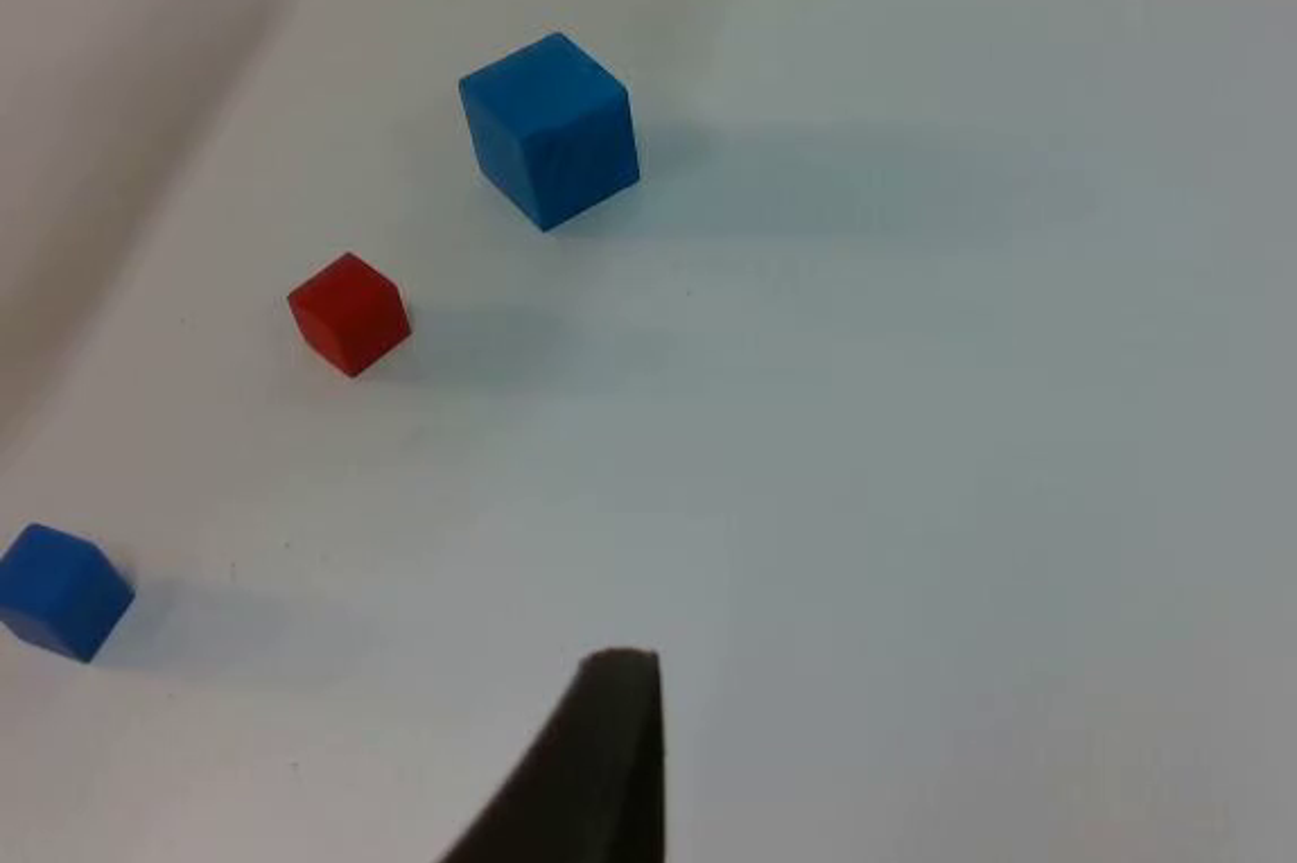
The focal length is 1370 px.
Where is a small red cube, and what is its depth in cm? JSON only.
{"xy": [351, 310], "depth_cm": 49.7}
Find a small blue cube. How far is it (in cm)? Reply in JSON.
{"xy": [62, 590], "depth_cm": 42.8}
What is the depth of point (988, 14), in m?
0.632
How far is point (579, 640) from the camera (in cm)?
43.6
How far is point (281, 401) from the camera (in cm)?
50.8
